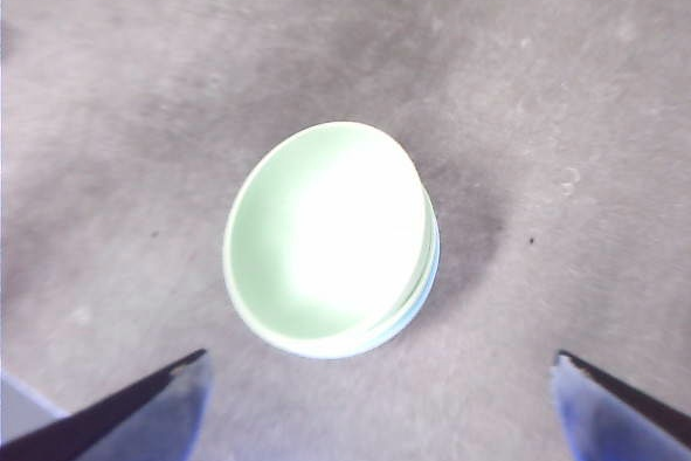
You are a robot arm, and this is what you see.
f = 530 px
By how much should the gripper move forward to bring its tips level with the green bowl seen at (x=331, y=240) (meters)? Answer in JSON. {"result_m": 0.232}
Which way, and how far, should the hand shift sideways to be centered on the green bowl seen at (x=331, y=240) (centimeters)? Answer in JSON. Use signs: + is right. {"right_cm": -3.6}
